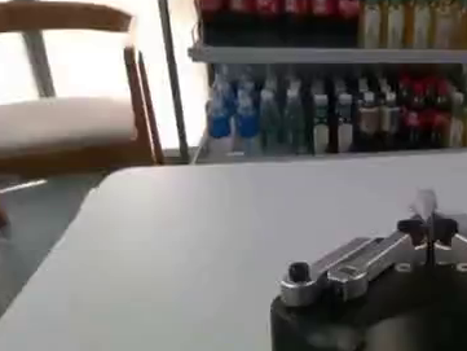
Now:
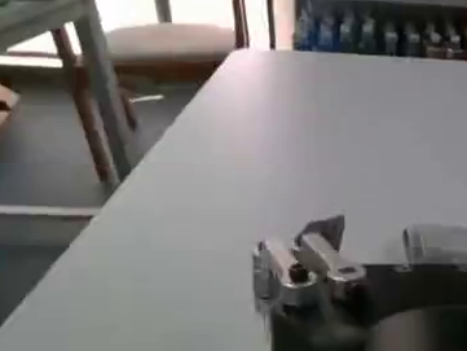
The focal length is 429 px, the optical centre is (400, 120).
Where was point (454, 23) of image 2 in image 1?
[388, 80]
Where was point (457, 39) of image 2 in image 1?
[392, 97]
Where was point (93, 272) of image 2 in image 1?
out of view
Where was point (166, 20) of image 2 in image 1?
[47, 94]
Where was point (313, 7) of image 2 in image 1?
[229, 69]
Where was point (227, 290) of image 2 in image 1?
out of view
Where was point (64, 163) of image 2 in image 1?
out of view
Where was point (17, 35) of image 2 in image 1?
out of view
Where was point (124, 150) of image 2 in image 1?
out of view
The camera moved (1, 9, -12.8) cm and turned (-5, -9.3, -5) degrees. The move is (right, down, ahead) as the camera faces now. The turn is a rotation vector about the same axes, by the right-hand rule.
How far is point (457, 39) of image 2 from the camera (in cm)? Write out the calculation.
Match in image 1: (392, 97)
Lens distortion: small
Corrected for the turn = (392, 97) rotated by (5, 9.3, 5) degrees = (466, 61)
Disparity in y = 61 − 39 = 22 px
Pixels from centre = 61 − 120 = -59 px
Depth = (focal length × move down − pixels from centre × move ahead) ÷ disparity = (429 × 9 − (-59) × (-12.8)) ÷ 22 = (3861 − 755.2) ÷ 22 = 3105.8 ÷ 22 = 141.2 cm
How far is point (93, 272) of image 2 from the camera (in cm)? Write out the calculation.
Match in image 1: out of view, so can't triangulate
Depth ≈ 27.5 cm
